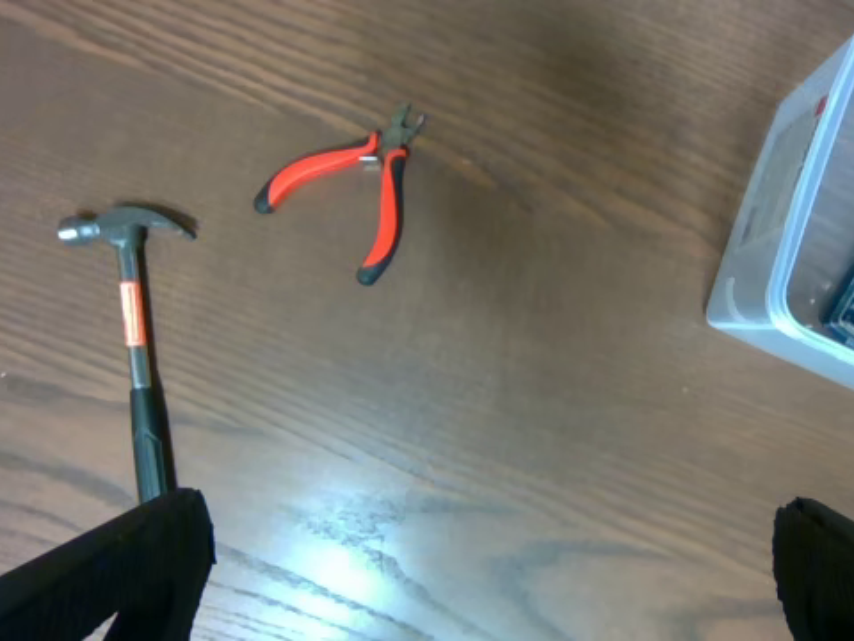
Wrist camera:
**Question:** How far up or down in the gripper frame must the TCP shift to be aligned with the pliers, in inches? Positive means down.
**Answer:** -0.5

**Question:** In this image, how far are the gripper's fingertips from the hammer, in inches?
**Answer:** 12.6

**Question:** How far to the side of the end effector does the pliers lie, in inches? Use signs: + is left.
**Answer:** 2.7

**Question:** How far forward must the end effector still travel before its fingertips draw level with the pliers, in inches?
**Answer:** 11.3

